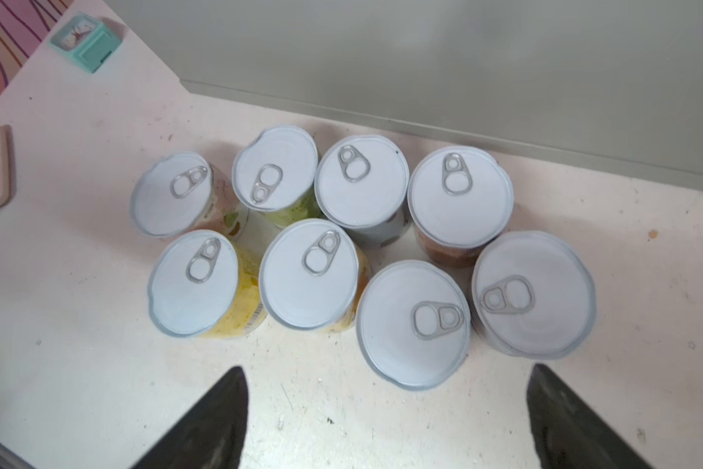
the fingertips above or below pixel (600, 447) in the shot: above
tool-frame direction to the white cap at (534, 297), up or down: down
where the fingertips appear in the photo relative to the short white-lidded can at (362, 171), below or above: below
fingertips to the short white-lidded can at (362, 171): 184 mm
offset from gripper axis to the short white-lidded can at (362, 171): left by 12 mm and down by 20 mm
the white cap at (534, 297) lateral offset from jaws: right by 98 mm
